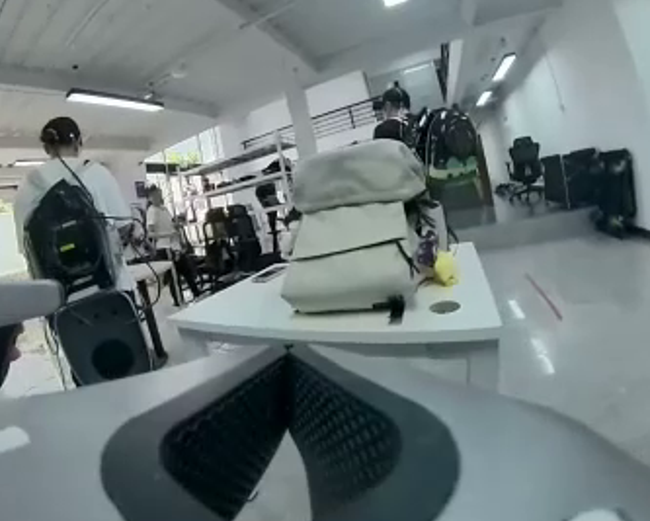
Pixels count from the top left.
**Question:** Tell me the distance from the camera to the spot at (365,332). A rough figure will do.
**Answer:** Roughly 52 cm

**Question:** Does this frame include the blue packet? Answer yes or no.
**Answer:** No

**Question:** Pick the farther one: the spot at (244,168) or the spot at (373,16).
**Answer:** The spot at (244,168)

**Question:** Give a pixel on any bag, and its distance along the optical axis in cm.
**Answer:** (354,231), 60 cm

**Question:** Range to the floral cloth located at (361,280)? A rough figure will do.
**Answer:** The camera can't see the floral cloth from here.

